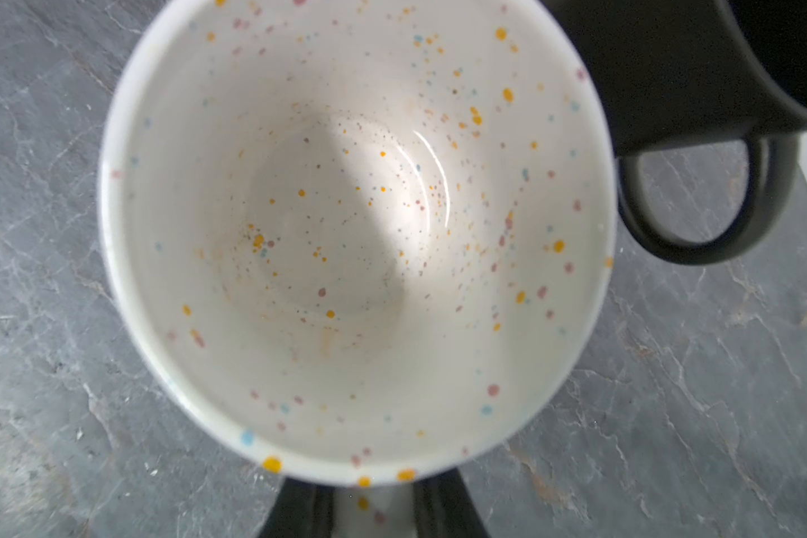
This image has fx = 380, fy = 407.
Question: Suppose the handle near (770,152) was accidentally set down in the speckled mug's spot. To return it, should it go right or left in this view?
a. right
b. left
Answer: a.

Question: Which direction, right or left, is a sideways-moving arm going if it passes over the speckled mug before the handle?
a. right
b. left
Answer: a.

